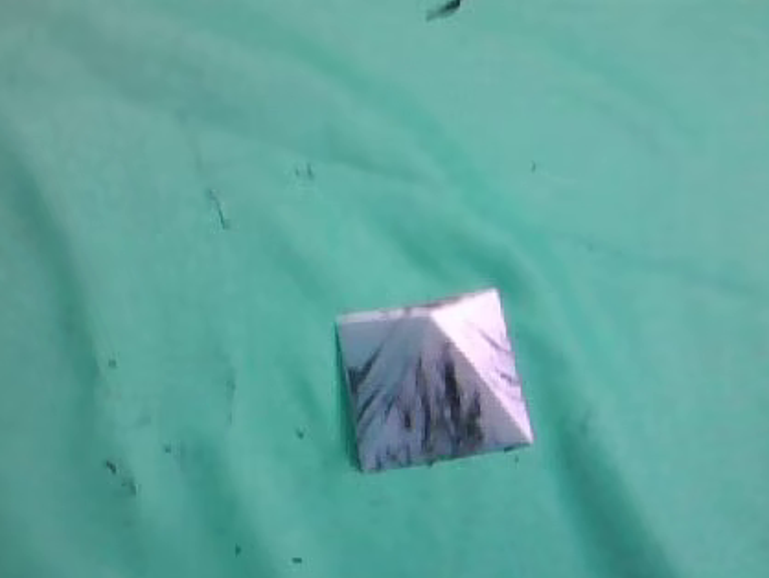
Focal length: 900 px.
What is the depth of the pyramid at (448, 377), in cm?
32.5
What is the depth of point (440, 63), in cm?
36.8
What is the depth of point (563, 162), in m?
0.35
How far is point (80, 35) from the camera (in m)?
0.38
